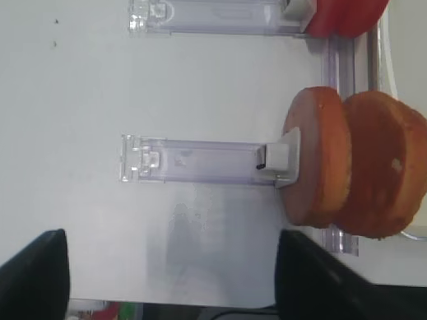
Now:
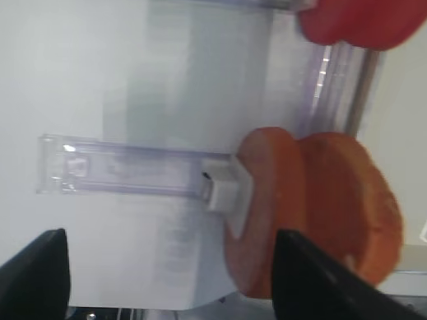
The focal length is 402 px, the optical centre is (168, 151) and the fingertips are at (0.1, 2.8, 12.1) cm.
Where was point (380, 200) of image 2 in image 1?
[406, 110]
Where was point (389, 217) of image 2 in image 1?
[416, 119]
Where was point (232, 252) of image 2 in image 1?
[290, 196]
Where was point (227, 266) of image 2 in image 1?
[285, 211]
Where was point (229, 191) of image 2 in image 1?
[281, 152]
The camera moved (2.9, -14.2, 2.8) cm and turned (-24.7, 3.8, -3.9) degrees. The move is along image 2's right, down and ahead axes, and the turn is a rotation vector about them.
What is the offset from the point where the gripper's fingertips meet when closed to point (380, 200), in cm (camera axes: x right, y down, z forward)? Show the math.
Same point in image 1: (406, 110)
Lens distortion: small
With the camera's turn undone = (406, 110) rotated by (24.7, -3.8, 3.9) degrees = (410, -61)
Shift in y = -61 - 200 = -261 px
Pixels from centre = -61 - 151 = -212 px
Depth = (focal length × move down - pixels from centre × move ahead) / shift = (402 × (-14.2) - (-212) × 2.8) / (-261) = (-5708.4 - (-593.6)) / (-261) = -5114.8 / (-261) = 19.6 cm
Right of the camera ≈ 10.2 cm
Down from the camera ≈ 2.3 cm
Offset = (right, down, depth) - fingertips = (10.2, 2.3, 19.6) - (0.1, 2.8, 12.1) = (10.1, -0.5, 7.5) cm
Would the fingertips close on that exact spot? no
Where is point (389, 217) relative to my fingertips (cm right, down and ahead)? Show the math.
Same point in image 1: (416, 119)
Lens distortion: small
With the camera's turn undone = (416, 119) rotated by (24.7, -3.8, 3.9) degrees = (417, -49)
Shift in y = -49 - 217 = -266 px
Pixels from centre = -49 - 151 = -200 px
Depth = (focal length × move down - pixels from centre × move ahead) / shift = (402 × (-14.2) - (-200) × 2.8) / (-266) = (-5708.4 - (-560)) / (-266) = -5148.4 / (-266) = 19.4 cm
Right of the camera ≈ 10.5 cm
Down from the camera ≈ 3.1 cm
Offset = (right, down, depth) - fingertips = (10.5, 3.1, 19.4) - (0.1, 2.8, 12.1) = (10.4, 0.3, 7.3) cm
Would the fingertips close on that exact spot? no
